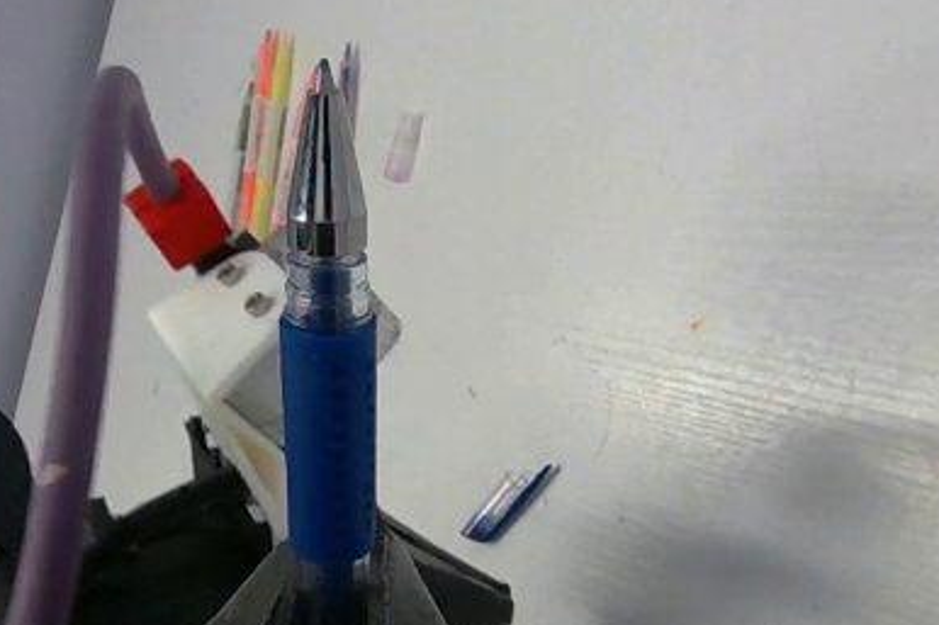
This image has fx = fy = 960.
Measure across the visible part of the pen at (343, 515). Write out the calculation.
Actual size ≈ 1.1 cm
Edges: (290, 515), (375, 515)
Apparent size = 375 − 290 = 85 px
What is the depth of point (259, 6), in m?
0.603
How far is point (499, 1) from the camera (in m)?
0.445
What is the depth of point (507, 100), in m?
0.432
